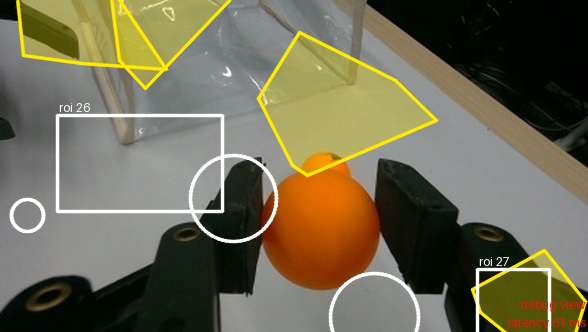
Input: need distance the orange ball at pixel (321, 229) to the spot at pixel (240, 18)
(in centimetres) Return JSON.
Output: {"value_cm": 39.6}
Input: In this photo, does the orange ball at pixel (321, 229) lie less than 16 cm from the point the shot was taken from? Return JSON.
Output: {"value": true}
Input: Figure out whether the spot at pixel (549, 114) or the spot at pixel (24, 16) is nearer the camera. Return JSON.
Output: {"value": "spot at pixel (24, 16)"}
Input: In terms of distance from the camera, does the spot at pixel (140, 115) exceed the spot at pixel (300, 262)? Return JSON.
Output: {"value": true}
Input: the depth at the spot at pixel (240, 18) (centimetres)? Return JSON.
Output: {"value_cm": 40.4}
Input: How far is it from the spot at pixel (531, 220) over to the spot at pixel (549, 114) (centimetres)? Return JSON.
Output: {"value_cm": 159.8}
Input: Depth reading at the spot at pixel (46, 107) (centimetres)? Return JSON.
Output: {"value_cm": 26.7}
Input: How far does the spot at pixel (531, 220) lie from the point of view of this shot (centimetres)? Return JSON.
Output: {"value_cm": 26.2}
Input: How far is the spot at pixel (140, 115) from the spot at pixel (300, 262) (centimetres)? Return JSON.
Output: {"value_cm": 25.0}
